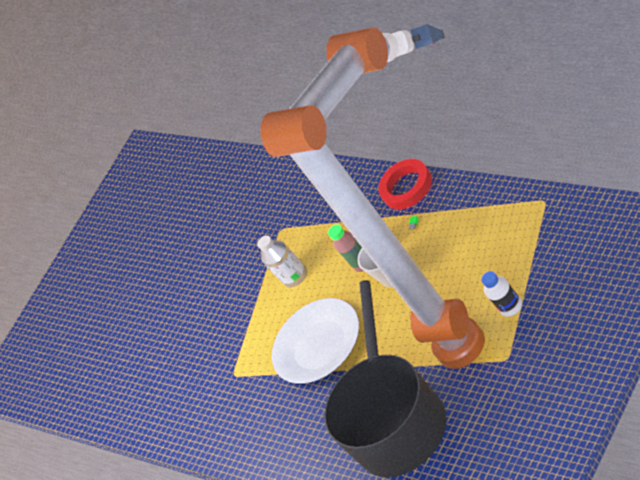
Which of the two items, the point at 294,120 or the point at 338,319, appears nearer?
the point at 294,120

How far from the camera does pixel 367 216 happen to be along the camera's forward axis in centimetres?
329.4

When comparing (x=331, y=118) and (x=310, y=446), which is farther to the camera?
(x=331, y=118)

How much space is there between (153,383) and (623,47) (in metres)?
1.616

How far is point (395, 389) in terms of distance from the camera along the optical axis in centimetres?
359.7

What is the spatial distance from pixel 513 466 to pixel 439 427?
177 millimetres

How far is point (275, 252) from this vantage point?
3856 millimetres

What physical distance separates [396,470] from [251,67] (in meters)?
2.324

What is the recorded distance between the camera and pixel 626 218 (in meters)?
3.561

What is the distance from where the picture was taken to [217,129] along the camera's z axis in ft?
17.966

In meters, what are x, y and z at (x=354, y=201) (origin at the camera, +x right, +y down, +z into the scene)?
(0.060, -0.067, 3.265)

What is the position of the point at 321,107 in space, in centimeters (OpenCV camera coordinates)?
(0.3, -22.5, 320.0)

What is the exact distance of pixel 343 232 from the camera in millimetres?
3779

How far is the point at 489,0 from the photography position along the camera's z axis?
204.31 inches

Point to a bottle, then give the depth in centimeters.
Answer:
(346,245), 378.5 centimeters

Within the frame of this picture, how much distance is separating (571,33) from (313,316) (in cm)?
148.0

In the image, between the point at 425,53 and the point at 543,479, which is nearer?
the point at 543,479

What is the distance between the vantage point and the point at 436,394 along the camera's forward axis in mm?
3527
